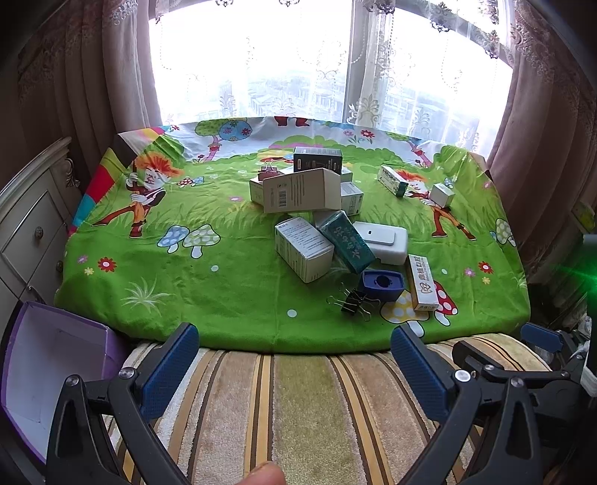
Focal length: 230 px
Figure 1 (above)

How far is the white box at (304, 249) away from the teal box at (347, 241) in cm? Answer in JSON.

{"value_cm": 4.9}

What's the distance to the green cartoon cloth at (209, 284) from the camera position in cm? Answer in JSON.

{"value_cm": 26.1}

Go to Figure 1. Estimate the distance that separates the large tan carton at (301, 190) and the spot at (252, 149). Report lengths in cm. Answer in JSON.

{"value_cm": 36.6}

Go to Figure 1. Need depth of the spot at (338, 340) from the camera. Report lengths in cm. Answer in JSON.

{"value_cm": 21.6}

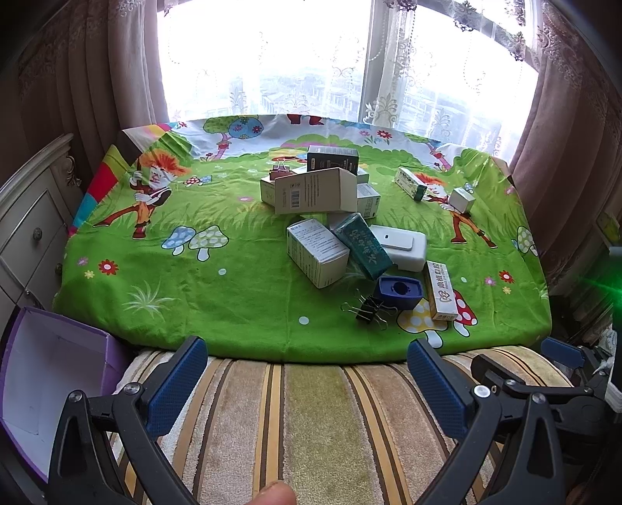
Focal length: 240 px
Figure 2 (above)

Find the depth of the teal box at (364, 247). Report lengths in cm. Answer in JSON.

{"value_cm": 24.7}

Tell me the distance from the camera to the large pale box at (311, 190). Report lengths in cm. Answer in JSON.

{"value_cm": 27.8}

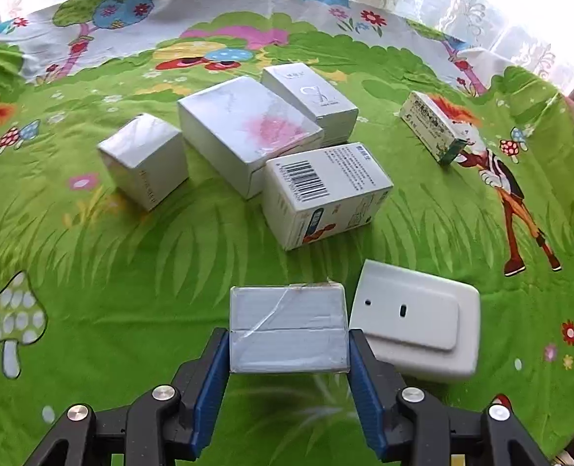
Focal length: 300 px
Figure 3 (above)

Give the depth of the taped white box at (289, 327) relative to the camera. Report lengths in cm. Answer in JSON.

{"value_cm": 10.9}

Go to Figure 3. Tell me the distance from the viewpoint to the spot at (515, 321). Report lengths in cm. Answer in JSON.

{"value_cm": 18.6}

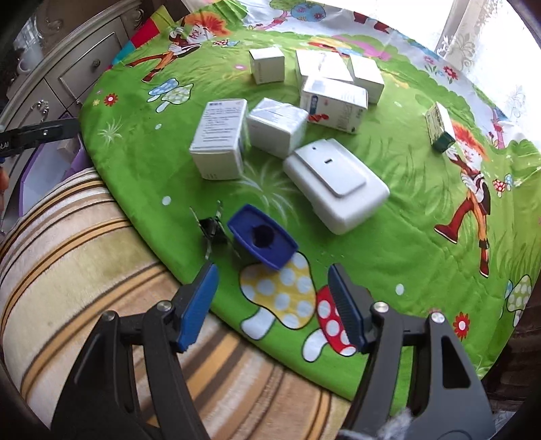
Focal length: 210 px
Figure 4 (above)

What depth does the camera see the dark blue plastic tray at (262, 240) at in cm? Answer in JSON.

{"value_cm": 14.3}

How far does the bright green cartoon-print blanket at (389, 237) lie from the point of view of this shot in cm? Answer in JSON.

{"value_cm": 16.5}

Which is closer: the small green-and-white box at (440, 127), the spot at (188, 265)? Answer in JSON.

{"value": "spot at (188, 265)"}

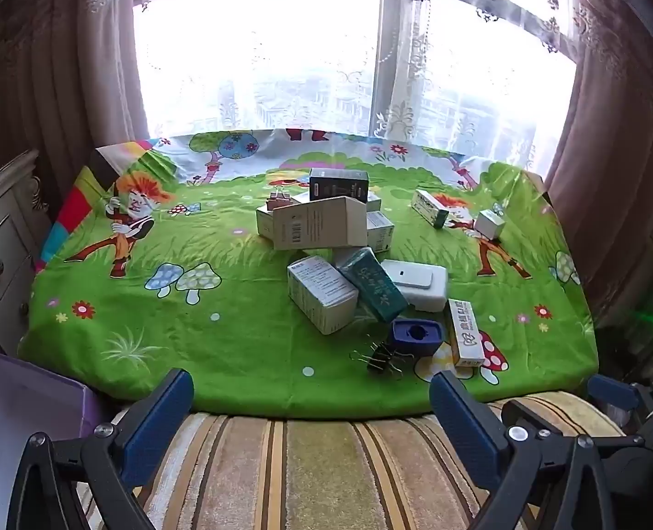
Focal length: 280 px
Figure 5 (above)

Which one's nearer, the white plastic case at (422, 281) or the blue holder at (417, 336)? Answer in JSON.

{"value": "blue holder"}

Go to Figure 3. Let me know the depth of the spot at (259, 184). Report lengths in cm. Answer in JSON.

{"value_cm": 19.0}

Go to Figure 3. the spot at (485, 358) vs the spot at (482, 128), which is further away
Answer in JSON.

{"value": "spot at (482, 128)"}

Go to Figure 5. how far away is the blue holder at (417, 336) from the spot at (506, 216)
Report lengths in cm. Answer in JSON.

{"value_cm": 38.9}

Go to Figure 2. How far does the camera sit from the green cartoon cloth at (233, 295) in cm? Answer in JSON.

{"value_cm": 25.1}

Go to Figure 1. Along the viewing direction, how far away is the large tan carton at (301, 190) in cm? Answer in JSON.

{"value_cm": 28.1}

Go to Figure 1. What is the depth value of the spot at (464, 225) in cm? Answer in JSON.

{"value_cm": 37.0}

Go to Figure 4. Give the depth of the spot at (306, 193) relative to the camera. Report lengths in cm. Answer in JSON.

{"value_cm": 16.9}

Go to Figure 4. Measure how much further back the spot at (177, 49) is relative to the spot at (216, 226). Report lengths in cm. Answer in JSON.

{"value_cm": 17.0}

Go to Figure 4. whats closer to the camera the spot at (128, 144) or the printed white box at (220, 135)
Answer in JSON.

{"value": "printed white box at (220, 135)"}

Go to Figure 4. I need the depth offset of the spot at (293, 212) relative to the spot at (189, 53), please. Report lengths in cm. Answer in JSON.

{"value_cm": -13.6}

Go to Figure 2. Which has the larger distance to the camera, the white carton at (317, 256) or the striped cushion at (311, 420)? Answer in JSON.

{"value": "white carton"}

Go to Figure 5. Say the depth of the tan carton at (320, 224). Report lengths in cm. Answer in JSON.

{"value_cm": 29.5}

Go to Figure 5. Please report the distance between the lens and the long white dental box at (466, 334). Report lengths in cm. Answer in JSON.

{"value_cm": 26.0}

